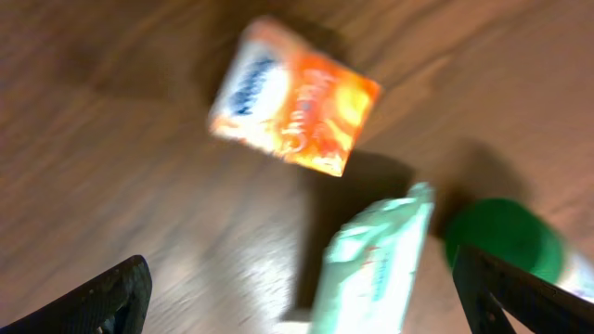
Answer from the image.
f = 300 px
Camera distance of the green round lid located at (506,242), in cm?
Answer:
about 18.5 cm
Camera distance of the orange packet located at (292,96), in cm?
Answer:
about 14.2 cm
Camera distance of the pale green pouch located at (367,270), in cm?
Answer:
about 16.9 cm
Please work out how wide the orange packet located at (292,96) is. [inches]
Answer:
about 2.9 in
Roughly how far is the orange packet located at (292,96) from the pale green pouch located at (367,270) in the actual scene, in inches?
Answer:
about 4.1 in
